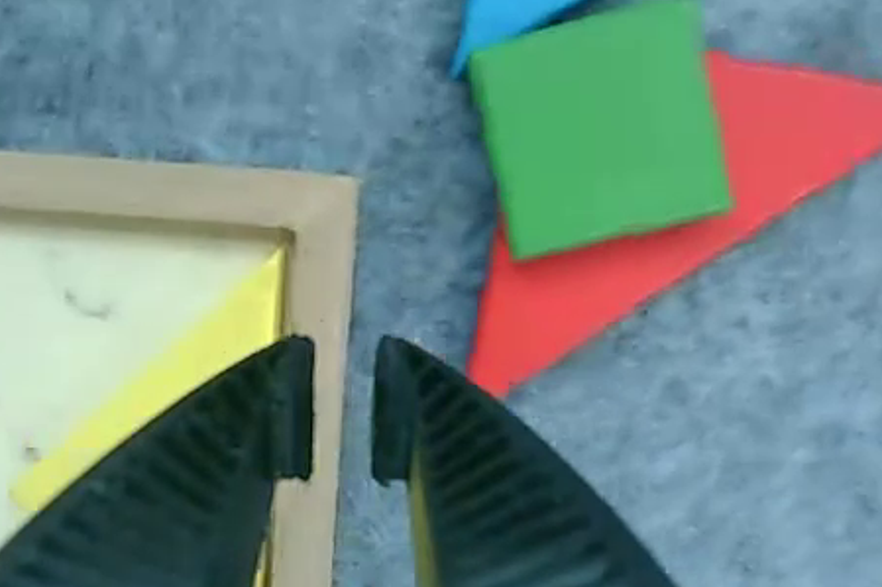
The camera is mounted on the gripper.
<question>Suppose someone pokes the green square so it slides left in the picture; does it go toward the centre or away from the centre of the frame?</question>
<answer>Toward the centre</answer>
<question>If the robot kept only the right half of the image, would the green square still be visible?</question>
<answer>Yes</answer>
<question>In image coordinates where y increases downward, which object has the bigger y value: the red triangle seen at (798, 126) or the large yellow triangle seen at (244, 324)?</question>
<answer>The large yellow triangle</answer>
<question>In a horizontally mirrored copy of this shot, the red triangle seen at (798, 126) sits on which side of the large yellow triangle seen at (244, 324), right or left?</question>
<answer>Left</answer>
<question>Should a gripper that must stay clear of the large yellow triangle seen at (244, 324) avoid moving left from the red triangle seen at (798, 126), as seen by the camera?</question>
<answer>Yes</answer>
